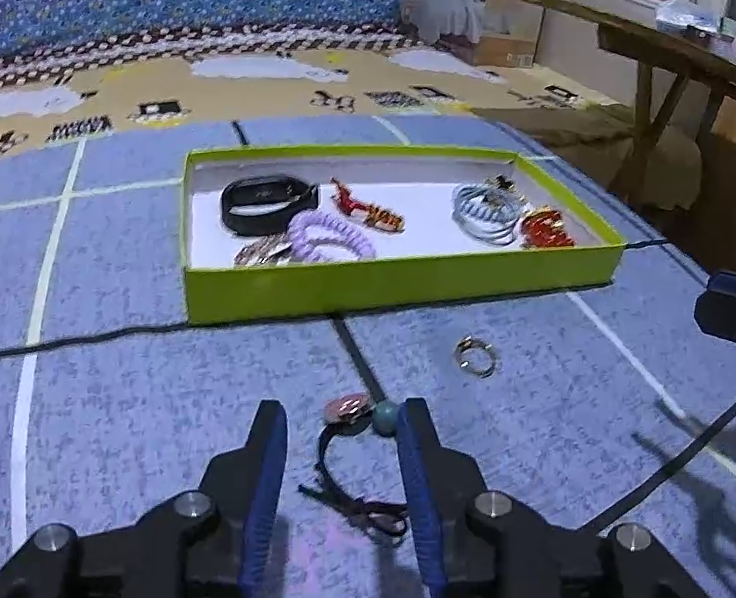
In this picture, how far from the camera is the spot at column 281, row 578? No need to be exact. Answer: 5 in
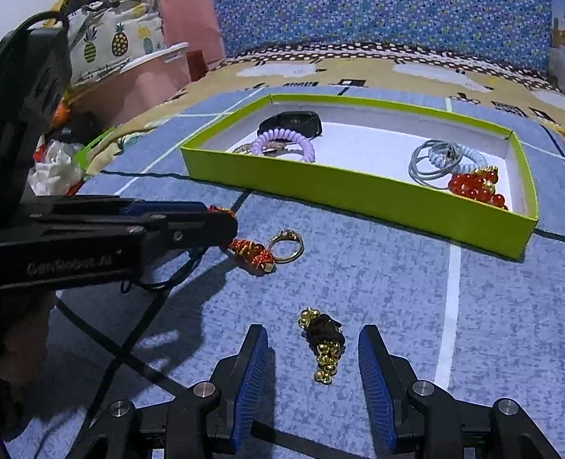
In this picture, how far from the camera is the spot at column 142, row 110? No need to be exact. Answer: 39 in
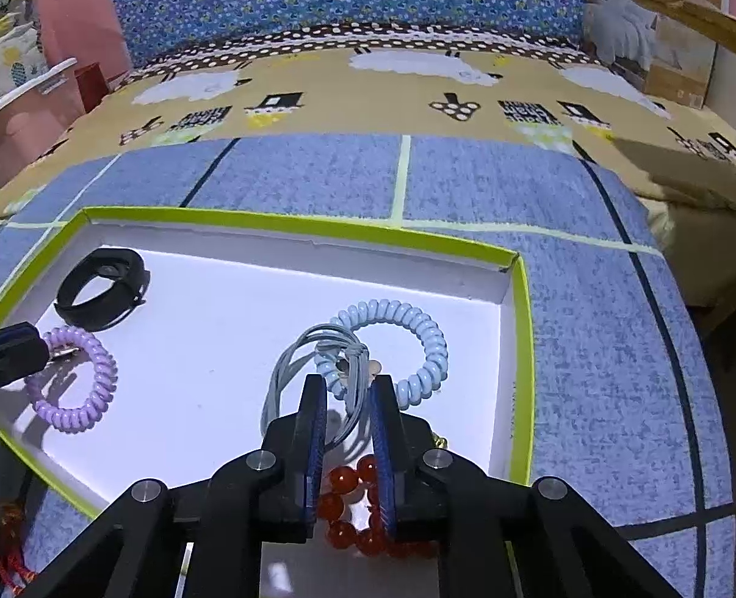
In this picture, how far from the camera is the spot at column 486, row 20? No need to be exact. Answer: 38 in
